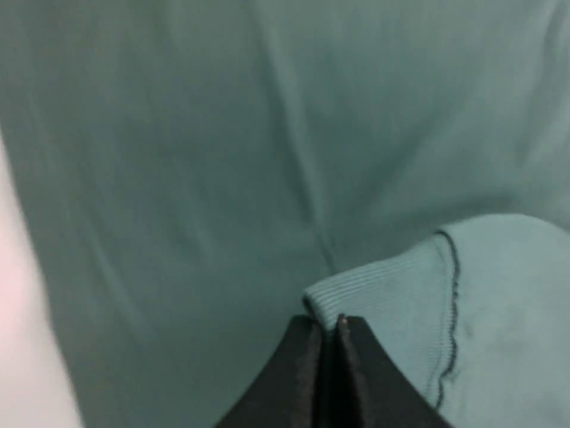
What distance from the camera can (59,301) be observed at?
0.973ft

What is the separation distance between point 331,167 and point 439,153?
62 mm

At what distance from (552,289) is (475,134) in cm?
9.9

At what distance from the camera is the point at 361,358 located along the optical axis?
0.09 m

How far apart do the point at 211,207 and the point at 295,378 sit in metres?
0.21

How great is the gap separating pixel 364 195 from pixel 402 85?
0.209ft

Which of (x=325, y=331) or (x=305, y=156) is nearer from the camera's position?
(x=325, y=331)

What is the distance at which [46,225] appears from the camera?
0.29 m

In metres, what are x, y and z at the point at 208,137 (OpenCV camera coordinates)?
(-0.041, -0.041, 0.291)

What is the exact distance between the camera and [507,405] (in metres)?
0.30

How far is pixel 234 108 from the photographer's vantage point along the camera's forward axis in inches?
11.34

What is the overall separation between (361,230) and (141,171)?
125 millimetres

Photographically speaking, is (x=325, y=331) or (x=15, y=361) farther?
(x=15, y=361)

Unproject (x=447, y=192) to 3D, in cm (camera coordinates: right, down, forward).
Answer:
(9.3, -1.2, 30.2)

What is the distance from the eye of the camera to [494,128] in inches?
11.74

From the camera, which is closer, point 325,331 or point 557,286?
point 325,331

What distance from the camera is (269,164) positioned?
0.958ft

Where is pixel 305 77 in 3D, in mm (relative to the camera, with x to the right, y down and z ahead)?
(11, -72, 284)

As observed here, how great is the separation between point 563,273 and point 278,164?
0.575 ft

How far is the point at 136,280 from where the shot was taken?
29.6 centimetres

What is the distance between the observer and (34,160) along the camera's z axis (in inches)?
11.53
